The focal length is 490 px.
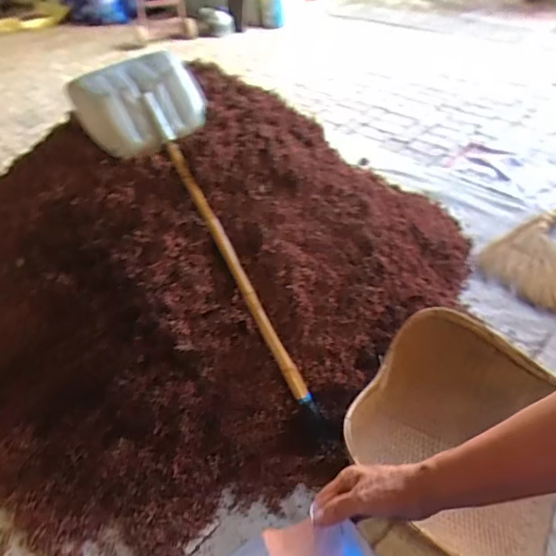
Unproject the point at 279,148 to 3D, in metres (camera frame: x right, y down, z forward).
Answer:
(0.003, -0.376, 1.425)

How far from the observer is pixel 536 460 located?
43.8cm

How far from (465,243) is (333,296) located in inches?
27.79

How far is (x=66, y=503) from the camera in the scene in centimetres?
128.2

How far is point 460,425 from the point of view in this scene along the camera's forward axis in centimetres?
138.2

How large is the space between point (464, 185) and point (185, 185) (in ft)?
4.565

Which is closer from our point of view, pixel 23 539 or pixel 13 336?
pixel 23 539

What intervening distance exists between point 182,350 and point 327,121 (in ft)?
5.967

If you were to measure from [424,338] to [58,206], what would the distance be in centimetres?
110.0

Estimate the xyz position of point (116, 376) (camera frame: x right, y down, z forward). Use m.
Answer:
(-0.439, 0.268, 1.327)

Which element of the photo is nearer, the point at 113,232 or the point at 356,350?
the point at 113,232

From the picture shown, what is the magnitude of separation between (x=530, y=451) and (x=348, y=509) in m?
0.180

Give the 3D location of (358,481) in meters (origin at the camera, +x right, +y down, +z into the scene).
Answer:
(0.081, 0.207, 0.496)

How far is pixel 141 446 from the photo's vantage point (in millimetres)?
1316

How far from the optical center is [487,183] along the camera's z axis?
2173 millimetres

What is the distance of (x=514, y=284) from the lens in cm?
176.6

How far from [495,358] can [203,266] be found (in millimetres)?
893

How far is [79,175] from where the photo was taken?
52.15 inches

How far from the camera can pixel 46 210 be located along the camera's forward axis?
1336 mm

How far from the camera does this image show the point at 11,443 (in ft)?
4.554
